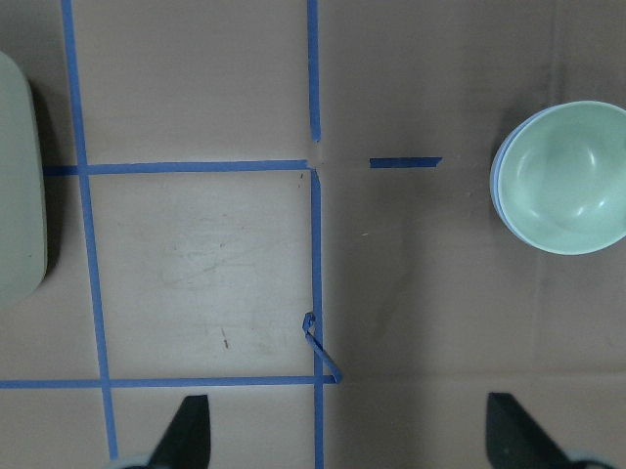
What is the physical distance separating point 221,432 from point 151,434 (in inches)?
3.21

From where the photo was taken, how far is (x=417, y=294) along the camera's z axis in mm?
490

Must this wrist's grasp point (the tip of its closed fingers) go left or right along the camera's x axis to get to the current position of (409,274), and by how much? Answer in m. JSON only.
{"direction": "right", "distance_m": 0.087}

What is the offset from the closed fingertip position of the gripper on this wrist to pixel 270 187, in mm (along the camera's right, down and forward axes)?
(-60, -107, 308)

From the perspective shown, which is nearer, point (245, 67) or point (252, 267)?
point (245, 67)

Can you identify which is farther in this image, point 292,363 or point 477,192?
point 292,363

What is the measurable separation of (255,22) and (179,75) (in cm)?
9.1

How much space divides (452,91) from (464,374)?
30.7 cm

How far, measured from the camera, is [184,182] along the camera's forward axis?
1.536 feet

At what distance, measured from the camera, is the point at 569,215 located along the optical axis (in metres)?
0.46

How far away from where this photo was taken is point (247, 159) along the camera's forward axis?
1.522 ft

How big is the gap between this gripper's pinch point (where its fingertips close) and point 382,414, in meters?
0.39

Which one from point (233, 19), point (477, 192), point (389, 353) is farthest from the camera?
point (389, 353)

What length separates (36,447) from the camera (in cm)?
52.5

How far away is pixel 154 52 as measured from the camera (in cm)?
44.6

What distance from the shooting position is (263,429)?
0.52 meters

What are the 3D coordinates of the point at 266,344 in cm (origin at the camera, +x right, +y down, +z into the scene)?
(-5.6, 12.3, 50.0)

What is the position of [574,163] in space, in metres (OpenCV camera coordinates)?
(0.261, -0.071, 0.458)

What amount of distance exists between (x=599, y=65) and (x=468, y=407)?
0.39 m

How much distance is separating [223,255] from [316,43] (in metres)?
0.23

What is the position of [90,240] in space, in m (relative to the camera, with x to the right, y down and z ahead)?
(-0.241, 0.008, 0.480)

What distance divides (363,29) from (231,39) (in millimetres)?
130

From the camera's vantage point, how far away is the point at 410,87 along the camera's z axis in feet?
1.48

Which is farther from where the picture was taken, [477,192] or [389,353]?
[389,353]

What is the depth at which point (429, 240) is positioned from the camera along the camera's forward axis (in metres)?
0.48

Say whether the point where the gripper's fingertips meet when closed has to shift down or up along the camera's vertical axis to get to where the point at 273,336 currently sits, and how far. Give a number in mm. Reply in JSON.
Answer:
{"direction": "down", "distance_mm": 55}

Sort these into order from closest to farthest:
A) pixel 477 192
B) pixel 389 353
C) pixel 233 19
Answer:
pixel 233 19, pixel 477 192, pixel 389 353
